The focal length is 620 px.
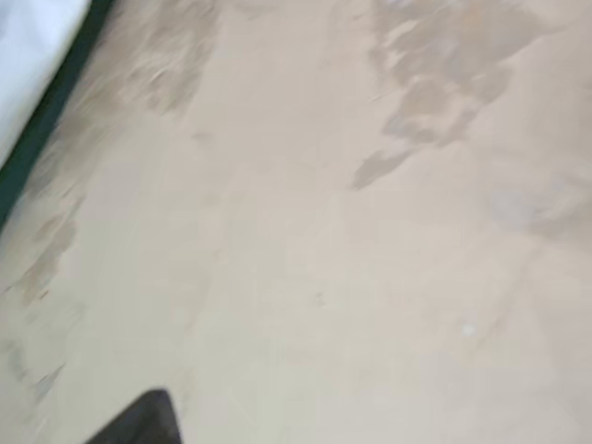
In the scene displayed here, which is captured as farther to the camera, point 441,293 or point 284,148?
point 284,148

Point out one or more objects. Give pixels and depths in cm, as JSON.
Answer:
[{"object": "dark green t-shirt", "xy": [44, 116], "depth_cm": 51.5}]

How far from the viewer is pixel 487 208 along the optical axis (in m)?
0.254

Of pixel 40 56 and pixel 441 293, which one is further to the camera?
pixel 40 56

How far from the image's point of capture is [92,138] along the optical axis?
47.9 cm

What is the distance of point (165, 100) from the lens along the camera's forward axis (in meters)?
0.432

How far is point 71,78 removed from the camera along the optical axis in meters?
0.514

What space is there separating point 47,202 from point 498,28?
344 millimetres

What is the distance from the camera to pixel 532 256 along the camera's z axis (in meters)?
0.236

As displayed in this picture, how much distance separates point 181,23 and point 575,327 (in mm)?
328

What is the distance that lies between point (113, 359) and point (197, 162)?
106 millimetres

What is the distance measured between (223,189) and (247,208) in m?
0.024

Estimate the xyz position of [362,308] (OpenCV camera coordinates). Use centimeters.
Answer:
(3.1, 3.5, 28.9)

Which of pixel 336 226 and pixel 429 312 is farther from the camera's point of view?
pixel 336 226

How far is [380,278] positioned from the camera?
0.937ft

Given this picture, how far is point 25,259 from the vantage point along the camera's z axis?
1.612ft

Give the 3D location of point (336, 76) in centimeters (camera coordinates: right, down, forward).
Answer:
(2.2, -7.2, 33.2)

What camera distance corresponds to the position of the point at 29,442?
433mm
